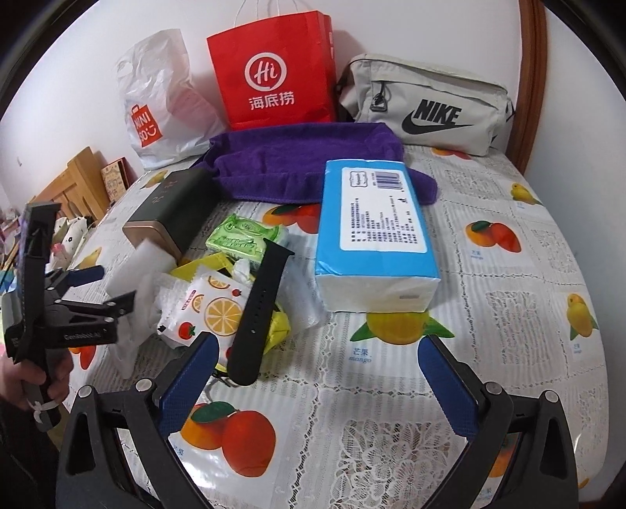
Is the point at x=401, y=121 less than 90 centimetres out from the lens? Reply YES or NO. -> YES.
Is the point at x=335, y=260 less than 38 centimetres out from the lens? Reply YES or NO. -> YES.
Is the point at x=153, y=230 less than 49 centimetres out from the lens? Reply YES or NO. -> YES.
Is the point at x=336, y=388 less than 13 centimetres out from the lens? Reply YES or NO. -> NO.
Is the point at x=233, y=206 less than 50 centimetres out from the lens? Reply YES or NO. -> YES.
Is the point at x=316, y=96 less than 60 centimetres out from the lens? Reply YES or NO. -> YES.
